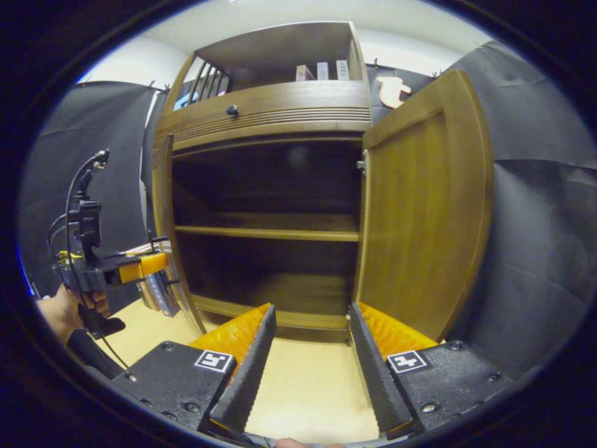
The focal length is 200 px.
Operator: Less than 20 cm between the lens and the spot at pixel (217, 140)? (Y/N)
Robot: N
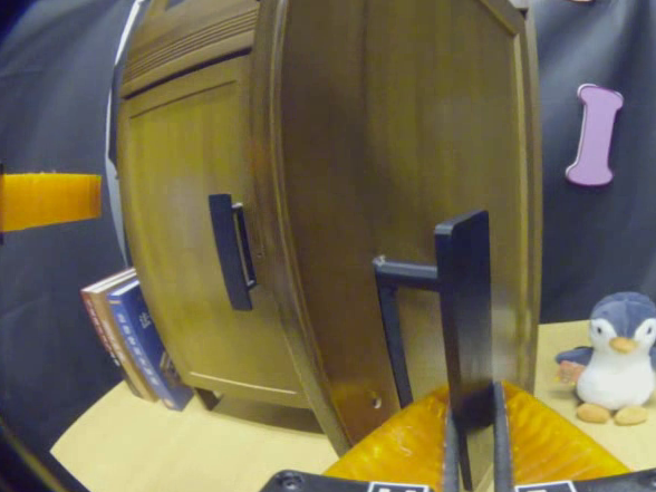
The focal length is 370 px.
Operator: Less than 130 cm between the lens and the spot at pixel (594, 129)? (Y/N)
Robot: Y
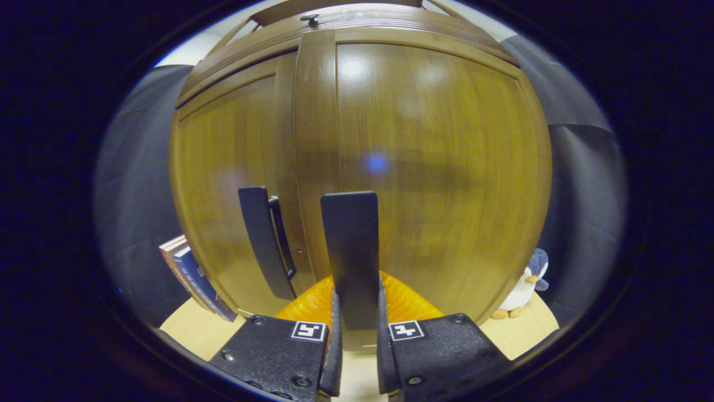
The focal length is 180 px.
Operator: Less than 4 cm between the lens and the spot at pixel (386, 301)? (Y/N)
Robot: N
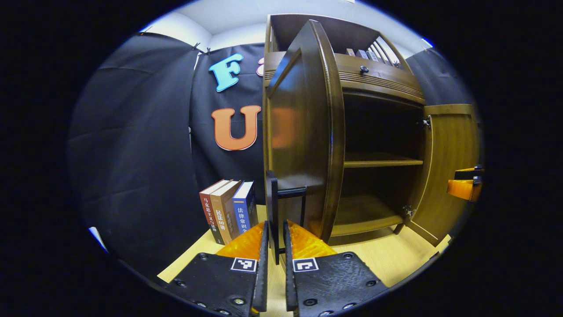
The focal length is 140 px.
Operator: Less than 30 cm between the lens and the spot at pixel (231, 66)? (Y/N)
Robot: N
